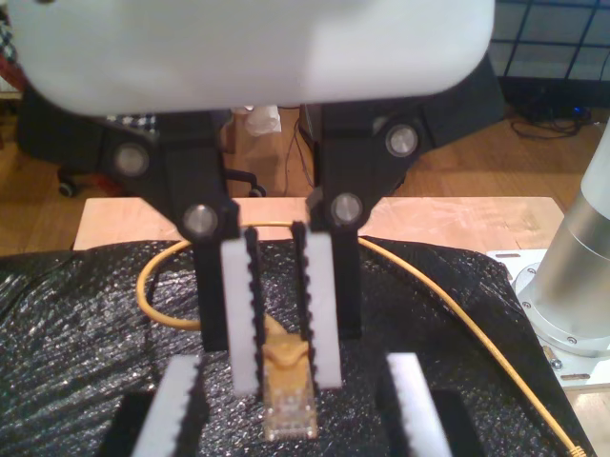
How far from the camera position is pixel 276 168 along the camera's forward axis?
1.968 meters

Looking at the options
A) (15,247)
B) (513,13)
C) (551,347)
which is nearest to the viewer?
(551,347)

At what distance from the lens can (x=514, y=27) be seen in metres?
2.319

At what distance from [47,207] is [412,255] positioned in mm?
1558

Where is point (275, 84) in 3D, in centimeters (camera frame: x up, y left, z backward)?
(2.5, 0.5, -9.6)

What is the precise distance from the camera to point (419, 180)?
2136 mm

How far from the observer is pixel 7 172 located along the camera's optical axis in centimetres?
191.9

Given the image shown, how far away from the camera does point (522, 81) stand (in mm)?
2513

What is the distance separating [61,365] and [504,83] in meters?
2.438

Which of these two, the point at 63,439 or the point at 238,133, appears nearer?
the point at 63,439

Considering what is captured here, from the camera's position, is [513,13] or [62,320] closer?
[62,320]

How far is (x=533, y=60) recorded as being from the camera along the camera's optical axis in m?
2.427

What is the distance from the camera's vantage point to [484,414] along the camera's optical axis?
43.2 centimetres

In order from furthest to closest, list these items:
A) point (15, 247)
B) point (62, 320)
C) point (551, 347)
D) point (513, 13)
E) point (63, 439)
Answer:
point (513, 13)
point (15, 247)
point (551, 347)
point (62, 320)
point (63, 439)

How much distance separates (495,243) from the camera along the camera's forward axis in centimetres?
69.5

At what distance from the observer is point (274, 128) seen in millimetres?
1480

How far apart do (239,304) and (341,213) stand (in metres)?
0.031

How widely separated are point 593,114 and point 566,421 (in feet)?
8.220

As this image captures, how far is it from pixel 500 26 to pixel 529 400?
246.4 cm

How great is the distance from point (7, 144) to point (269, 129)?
3.557 feet

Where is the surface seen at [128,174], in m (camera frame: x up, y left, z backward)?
(0.012, 0.038, -0.124)

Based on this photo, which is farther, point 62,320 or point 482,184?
point 482,184

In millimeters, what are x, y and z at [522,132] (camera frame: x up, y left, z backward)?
(417, -902, -2440)
